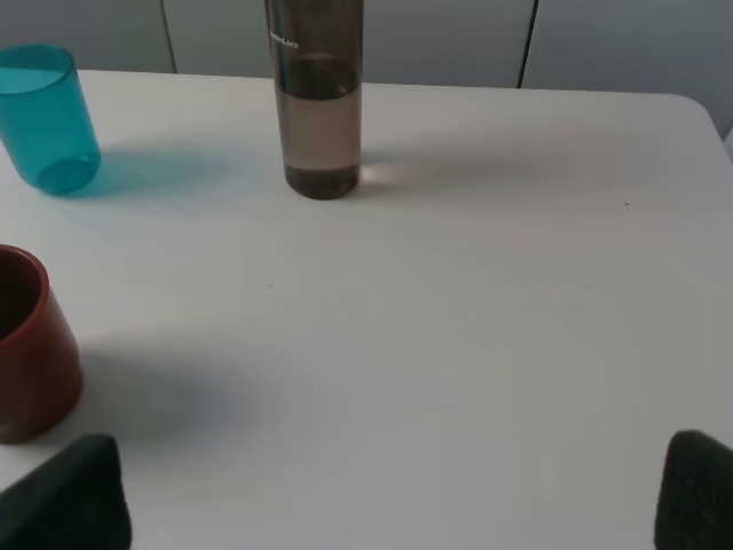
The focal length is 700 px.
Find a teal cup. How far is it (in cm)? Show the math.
Position in the image: (46, 118)
Edges: (21, 45), (64, 194)
Span in pixels = √((64 − 21)² + (194 − 45)²) = 155 px
Physical span ≈ 11.1 cm
Depth = focal length × physical span / span in pixels = 700 × 11.1 / 155 = 50.1 cm
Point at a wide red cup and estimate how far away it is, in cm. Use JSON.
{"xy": [29, 345], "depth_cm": 35.0}
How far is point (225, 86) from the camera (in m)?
0.65
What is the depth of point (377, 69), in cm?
77.7
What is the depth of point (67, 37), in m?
0.78
